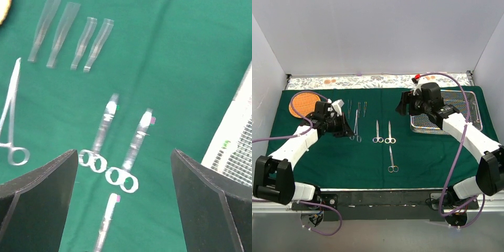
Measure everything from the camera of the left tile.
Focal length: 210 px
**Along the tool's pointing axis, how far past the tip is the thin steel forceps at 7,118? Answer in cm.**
21 cm

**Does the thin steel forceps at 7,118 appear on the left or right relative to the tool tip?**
left

